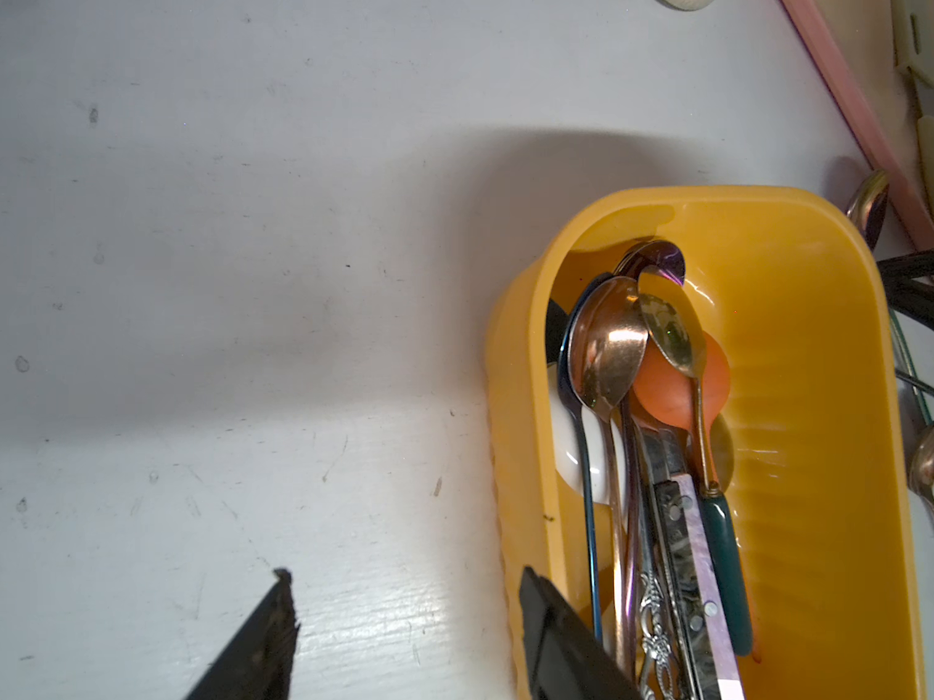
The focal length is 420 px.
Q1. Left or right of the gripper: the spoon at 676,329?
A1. right

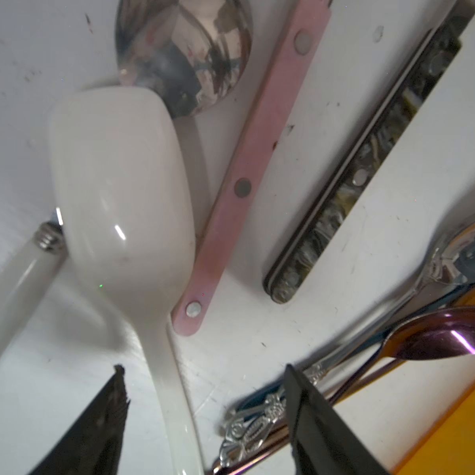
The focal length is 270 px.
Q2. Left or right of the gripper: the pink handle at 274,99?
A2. right

